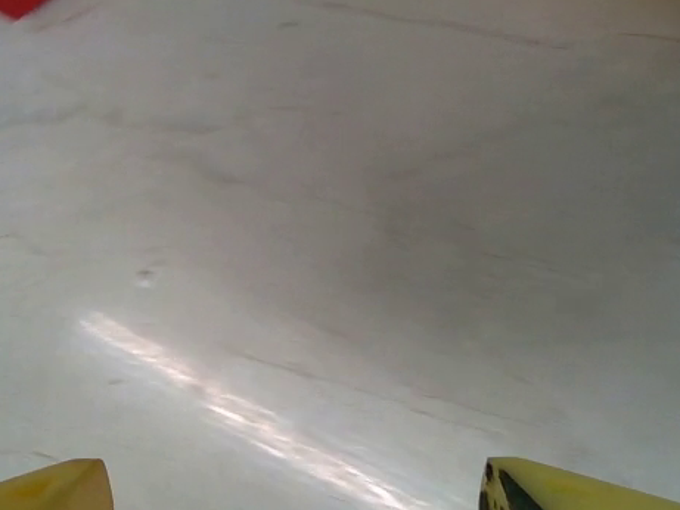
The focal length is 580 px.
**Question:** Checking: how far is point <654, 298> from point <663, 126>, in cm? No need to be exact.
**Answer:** approximately 4 cm

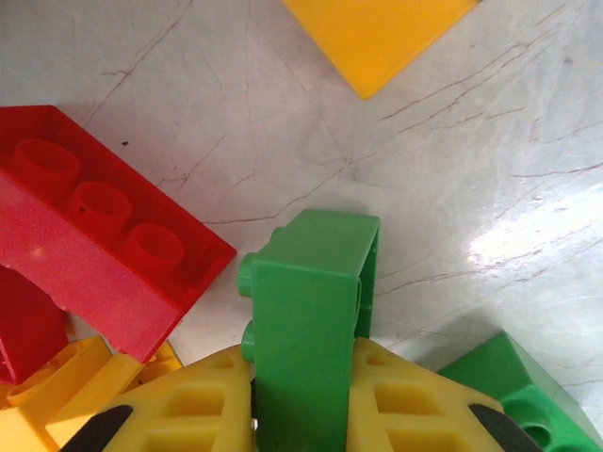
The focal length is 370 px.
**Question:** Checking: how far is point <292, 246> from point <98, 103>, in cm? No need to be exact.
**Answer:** approximately 7 cm

